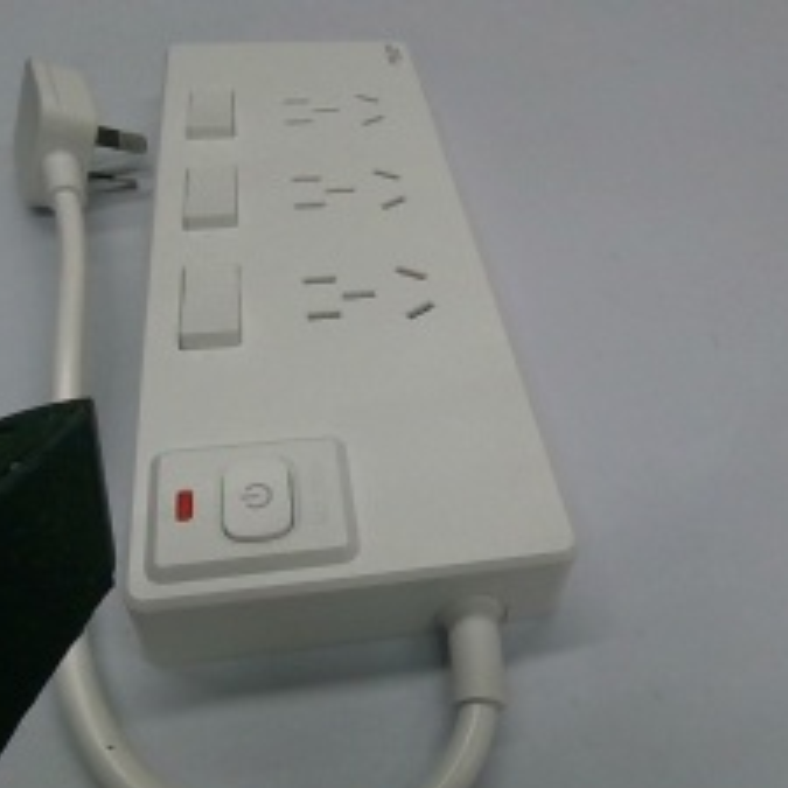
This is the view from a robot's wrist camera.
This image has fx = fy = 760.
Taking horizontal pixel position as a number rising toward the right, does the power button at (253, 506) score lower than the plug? no
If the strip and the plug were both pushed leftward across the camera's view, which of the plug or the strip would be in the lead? the plug
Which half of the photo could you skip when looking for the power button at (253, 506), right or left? right
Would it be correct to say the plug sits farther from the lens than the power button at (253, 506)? yes
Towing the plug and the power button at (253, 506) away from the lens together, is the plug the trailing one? no
